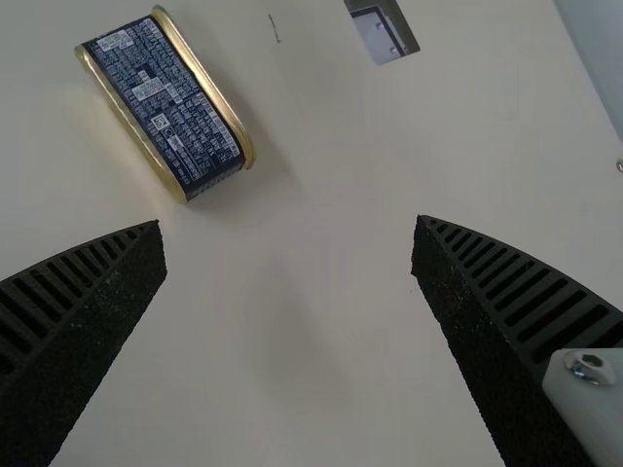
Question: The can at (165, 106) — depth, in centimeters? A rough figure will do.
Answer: About 20 cm.

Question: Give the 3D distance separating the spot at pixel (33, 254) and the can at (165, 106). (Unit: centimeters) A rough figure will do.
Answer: About 12 cm.

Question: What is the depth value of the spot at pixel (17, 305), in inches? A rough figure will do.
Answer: About 3 in.

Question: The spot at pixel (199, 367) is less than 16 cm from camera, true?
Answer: No.

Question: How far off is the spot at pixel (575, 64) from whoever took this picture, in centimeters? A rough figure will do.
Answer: About 41 cm.

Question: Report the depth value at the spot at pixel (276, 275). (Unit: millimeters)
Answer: About 264 mm.

